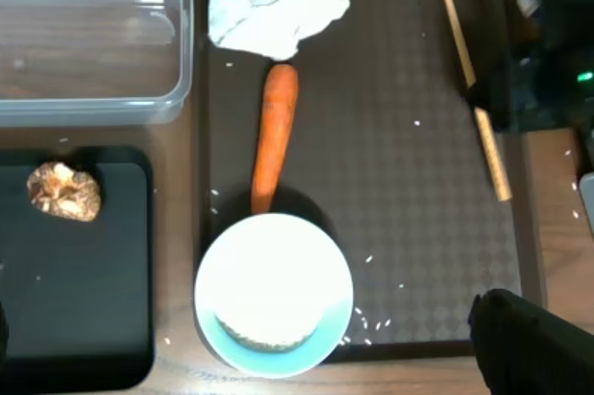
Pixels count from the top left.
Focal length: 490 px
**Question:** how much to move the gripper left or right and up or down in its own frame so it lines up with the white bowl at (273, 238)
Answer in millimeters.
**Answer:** Right 25 millimeters, down 163 millimeters.

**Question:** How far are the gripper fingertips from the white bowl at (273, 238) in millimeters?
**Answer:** Approx. 292 millimeters.

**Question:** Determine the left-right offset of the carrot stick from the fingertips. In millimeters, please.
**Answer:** Right 32 millimeters.

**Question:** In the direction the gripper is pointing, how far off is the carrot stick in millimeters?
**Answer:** Approx. 319 millimeters.

